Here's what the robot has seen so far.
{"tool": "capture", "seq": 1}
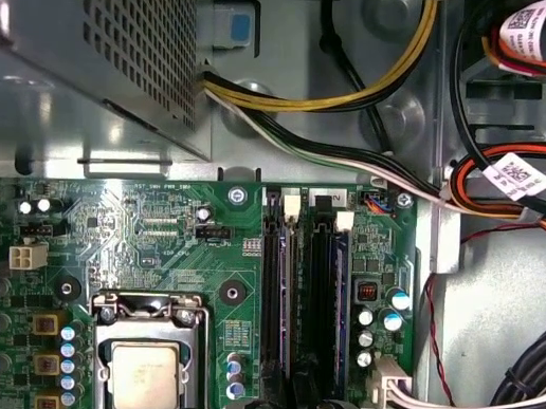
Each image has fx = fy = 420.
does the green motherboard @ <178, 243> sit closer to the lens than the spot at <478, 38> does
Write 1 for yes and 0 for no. 0
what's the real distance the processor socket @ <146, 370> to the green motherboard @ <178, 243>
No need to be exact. 2 inches.
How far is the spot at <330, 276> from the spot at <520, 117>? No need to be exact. 4 inches.
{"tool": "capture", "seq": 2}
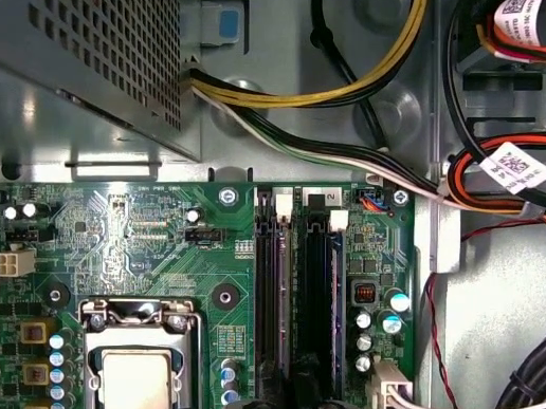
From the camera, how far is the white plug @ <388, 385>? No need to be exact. 6 inches.
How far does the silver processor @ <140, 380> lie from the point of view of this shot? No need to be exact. 7 inches.
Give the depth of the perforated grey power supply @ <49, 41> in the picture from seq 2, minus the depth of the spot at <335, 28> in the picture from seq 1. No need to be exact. -5 inches.
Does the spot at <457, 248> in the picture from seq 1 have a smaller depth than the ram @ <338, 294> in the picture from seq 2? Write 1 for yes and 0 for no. 0
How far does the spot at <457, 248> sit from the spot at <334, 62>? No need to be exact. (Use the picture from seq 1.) 4 inches.
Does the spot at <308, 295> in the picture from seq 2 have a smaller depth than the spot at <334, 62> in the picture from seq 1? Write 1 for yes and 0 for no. 1
